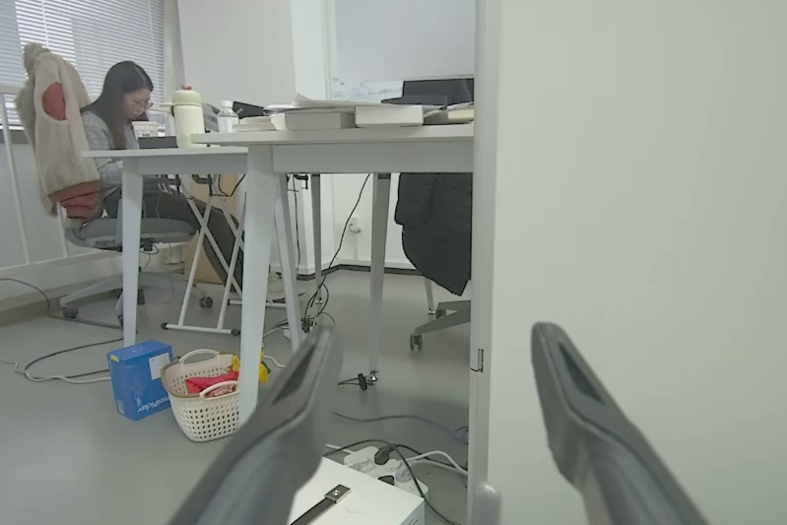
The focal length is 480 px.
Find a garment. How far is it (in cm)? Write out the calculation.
Pixel: (49, 102)
Edge pixels: (45, 47), (66, 213)
Size in the image = sqrt((66 - 45)**2 + (213 - 47)**2) = 167 px
True size ~ 66.5 cm
Distance = focal length * true size / size in the image = 480 * 66.5 / 167 = 191.1 cm
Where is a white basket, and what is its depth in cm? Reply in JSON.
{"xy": [207, 415], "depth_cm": 126.7}
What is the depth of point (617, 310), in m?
0.555
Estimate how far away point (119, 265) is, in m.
2.798
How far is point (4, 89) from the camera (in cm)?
211.9
